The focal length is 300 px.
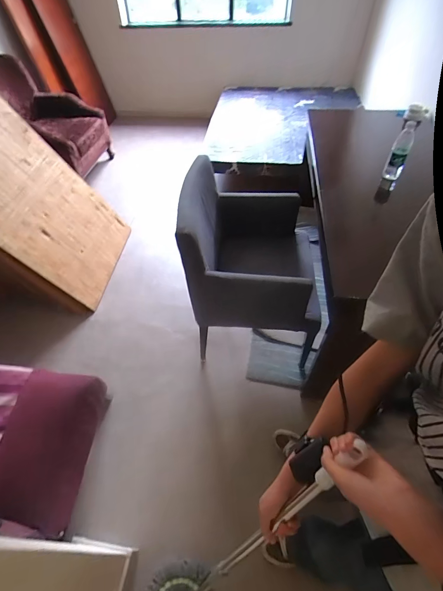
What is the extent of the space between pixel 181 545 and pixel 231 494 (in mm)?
270

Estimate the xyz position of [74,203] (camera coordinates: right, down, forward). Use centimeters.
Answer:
(-89.9, -55.9, 182.1)

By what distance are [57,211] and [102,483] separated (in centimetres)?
141.4

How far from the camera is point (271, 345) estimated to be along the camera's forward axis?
1.585 metres

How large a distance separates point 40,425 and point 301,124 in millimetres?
2680

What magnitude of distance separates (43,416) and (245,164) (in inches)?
75.99

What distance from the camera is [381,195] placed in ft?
4.459

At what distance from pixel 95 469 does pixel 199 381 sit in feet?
1.831

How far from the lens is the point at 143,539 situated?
116.1 cm

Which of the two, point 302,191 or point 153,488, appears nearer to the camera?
point 153,488

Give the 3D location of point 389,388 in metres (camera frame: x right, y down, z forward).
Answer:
(0.236, 0.130, 0.434)

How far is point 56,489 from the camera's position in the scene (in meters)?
1.044

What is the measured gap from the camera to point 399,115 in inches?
67.10

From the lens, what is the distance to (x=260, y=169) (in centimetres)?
218.3

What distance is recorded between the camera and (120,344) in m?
1.557

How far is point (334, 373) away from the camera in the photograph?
1049 mm

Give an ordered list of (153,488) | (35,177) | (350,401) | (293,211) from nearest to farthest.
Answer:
(350,401)
(153,488)
(293,211)
(35,177)

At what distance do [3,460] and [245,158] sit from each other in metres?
2.126

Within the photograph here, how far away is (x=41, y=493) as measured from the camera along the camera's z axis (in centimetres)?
101.5

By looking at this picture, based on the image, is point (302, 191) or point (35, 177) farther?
point (302, 191)

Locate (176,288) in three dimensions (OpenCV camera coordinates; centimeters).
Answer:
(-28.0, -4.7, 188.0)

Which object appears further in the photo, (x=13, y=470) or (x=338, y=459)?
(x=13, y=470)

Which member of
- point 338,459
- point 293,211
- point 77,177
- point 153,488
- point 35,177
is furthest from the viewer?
point 77,177
